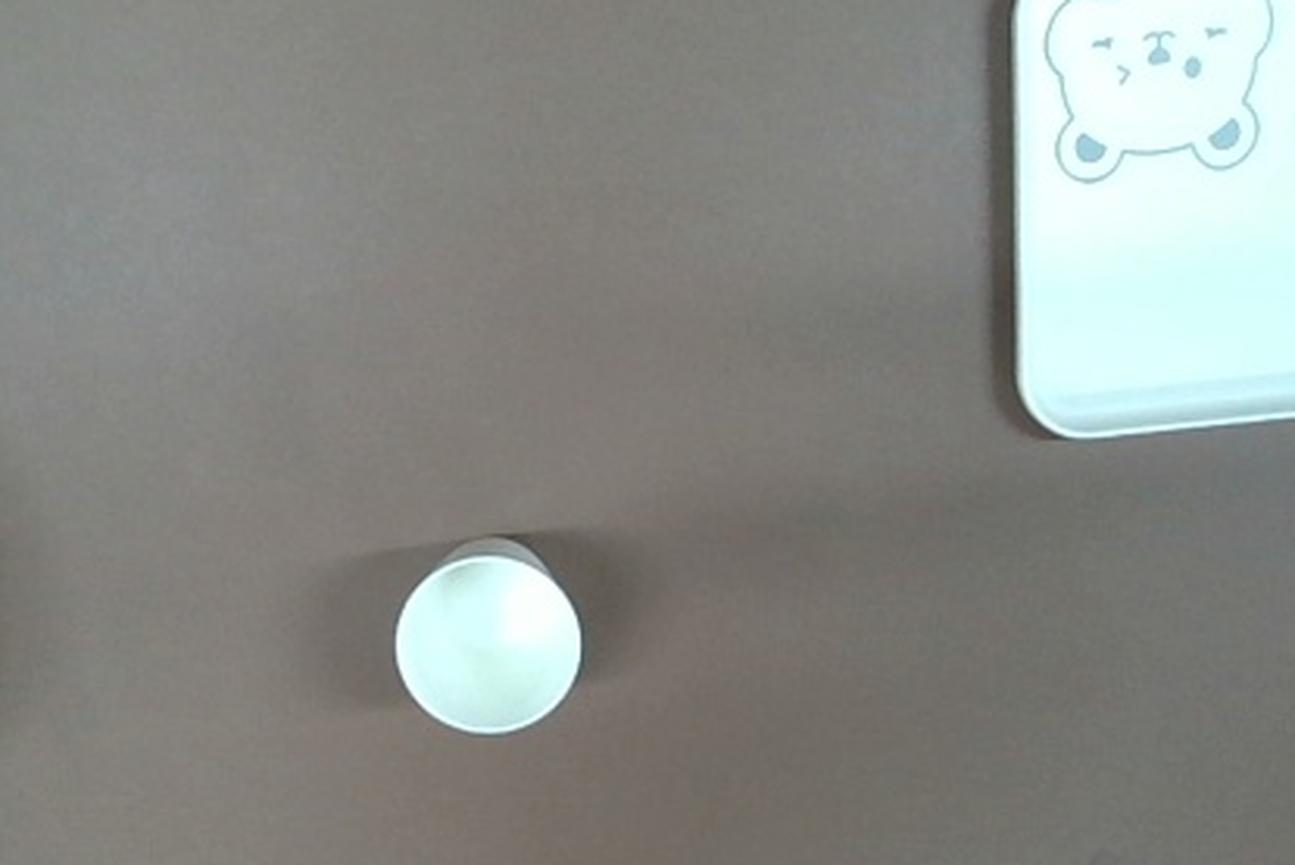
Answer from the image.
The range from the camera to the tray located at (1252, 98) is 543 millimeters.
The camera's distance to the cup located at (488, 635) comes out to 501 millimeters.
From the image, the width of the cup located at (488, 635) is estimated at 77 millimeters.
